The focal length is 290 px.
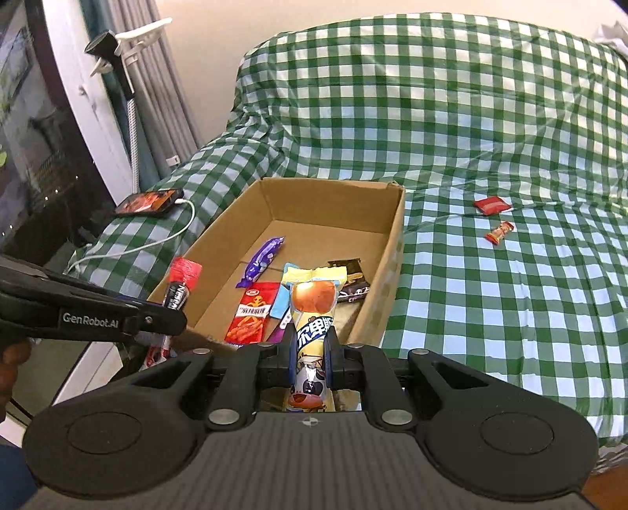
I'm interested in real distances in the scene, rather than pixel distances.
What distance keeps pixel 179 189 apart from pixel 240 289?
0.755ft

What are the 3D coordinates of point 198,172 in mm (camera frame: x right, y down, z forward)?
(-244, -194, 585)

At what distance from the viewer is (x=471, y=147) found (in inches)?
23.77

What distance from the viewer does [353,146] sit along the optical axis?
2.380 ft

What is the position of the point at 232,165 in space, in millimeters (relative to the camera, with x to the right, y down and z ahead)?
(-180, -222, 636)

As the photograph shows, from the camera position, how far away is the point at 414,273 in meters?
0.473

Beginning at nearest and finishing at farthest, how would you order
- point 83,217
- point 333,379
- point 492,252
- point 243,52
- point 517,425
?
point 517,425, point 333,379, point 492,252, point 243,52, point 83,217

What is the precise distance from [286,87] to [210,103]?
47.1cm

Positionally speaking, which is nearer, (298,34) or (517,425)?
(517,425)

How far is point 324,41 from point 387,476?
33.01 inches

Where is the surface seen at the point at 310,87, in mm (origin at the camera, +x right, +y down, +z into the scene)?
(-1, -466, 686)

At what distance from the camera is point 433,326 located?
387mm

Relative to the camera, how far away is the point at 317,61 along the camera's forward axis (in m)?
0.644

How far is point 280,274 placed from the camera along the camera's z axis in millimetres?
492

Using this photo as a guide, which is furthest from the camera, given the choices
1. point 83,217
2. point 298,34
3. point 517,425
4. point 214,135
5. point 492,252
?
point 83,217

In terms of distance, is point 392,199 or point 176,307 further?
point 392,199

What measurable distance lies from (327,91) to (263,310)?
0.589m

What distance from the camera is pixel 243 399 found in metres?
0.063

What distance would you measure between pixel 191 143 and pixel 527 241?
118.6 centimetres

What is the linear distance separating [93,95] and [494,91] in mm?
1339

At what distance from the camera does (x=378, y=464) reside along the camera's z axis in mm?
42

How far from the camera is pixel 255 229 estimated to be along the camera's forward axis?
0.564 metres

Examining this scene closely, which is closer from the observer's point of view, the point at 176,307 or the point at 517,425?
the point at 517,425
